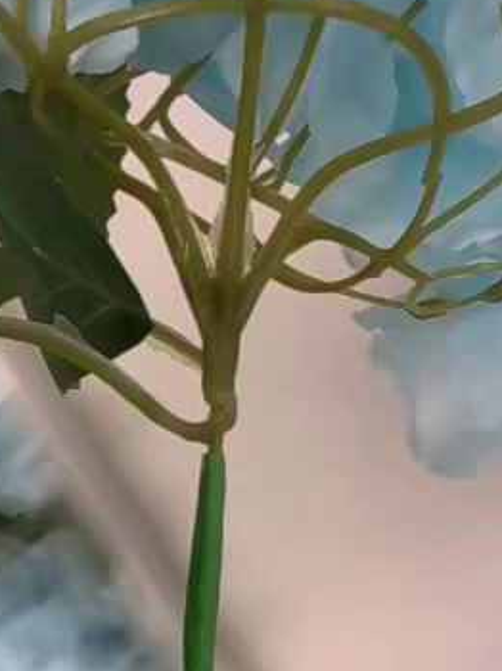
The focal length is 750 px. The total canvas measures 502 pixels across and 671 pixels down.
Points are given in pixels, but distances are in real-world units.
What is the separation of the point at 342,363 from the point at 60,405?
0.451 ft

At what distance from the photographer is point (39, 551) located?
0.319m

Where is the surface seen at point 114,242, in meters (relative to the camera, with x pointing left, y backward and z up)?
(0.065, -0.355, 0.043)

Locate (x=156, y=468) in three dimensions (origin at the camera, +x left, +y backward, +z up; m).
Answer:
(0.046, -0.363, -0.066)

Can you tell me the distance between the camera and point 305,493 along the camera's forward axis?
14.12 inches

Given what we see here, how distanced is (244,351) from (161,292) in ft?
0.157

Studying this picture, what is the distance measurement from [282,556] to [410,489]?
0.229ft

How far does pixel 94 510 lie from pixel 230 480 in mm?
70

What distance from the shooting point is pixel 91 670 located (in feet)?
1.009

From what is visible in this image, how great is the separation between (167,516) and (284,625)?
0.080 meters

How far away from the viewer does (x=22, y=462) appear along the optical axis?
0.323 meters

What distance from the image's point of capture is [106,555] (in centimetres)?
33.9

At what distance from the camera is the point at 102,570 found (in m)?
0.330

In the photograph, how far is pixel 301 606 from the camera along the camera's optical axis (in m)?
0.363

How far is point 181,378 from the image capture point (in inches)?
14.12

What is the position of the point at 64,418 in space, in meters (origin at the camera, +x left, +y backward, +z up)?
(0.092, -0.364, -0.041)

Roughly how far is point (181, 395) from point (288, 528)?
3.25 inches

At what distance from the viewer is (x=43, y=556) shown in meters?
0.320
